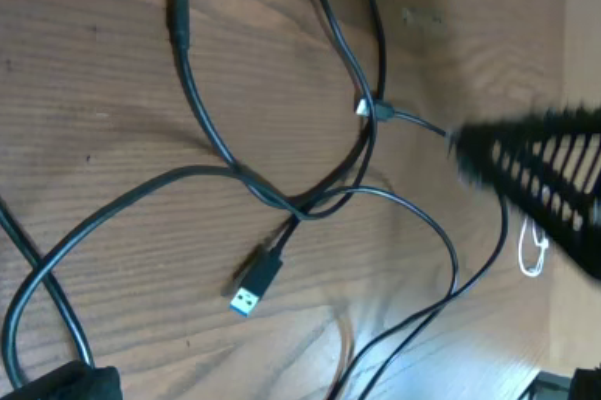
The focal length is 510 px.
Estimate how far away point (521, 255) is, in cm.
72.7
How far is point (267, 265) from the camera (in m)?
0.295
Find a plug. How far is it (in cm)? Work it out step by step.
Position in the image: (263, 265)
Edge pixels: (237, 312), (271, 251)
Apparent size = sqrt((271 - 237)^2 + (312 - 251)^2) = 70 px
Actual size ≈ 4.0 cm
Depth = focal length * actual size / apparent size = 510 * 4.0 / 70 = 29.1 cm
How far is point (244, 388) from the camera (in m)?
0.300
